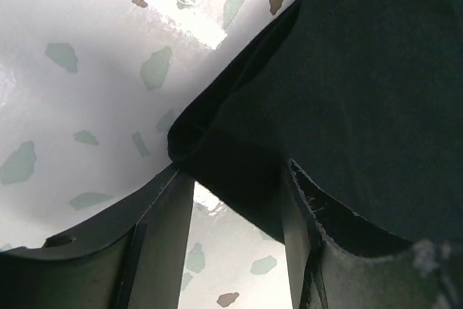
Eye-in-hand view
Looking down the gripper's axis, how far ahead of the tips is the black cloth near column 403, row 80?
Close to 4.8 centimeters.
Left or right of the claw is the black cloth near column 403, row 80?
Right, I think.
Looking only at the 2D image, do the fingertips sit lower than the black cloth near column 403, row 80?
Yes.
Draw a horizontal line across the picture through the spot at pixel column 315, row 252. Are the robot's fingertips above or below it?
The robot's fingertips appear above the spot at pixel column 315, row 252 in the picture.
